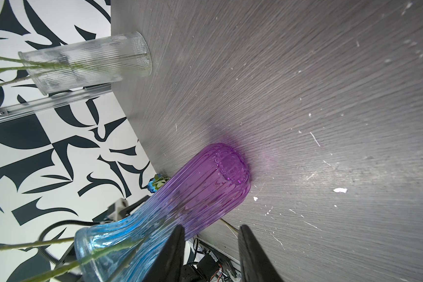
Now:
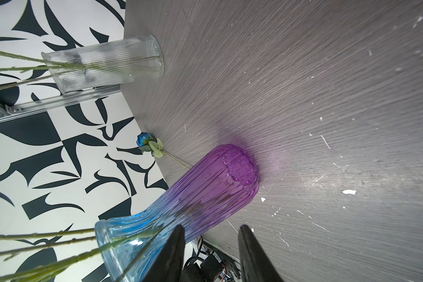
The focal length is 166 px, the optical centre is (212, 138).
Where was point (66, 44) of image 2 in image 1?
[50, 43]
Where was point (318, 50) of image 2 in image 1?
[304, 42]
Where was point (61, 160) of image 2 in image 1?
[52, 163]
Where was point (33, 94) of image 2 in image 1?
[19, 96]
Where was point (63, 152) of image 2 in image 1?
[54, 155]
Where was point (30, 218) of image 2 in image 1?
[20, 224]
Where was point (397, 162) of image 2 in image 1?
[388, 159]
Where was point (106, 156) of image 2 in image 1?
[99, 157]
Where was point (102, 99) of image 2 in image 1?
[93, 99]
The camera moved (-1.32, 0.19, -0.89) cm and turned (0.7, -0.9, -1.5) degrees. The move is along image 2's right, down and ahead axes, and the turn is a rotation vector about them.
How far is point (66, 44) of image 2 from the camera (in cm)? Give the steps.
Match in image 1: (50, 43)
Lens distortion: small, but non-square pixels can throw off triangulation
Estimated depth ≈ 49.4 cm
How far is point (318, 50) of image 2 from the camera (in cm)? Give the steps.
Match in image 1: (304, 42)
Lens distortion: small, but non-square pixels can throw off triangulation
Estimated depth ≈ 15.4 cm
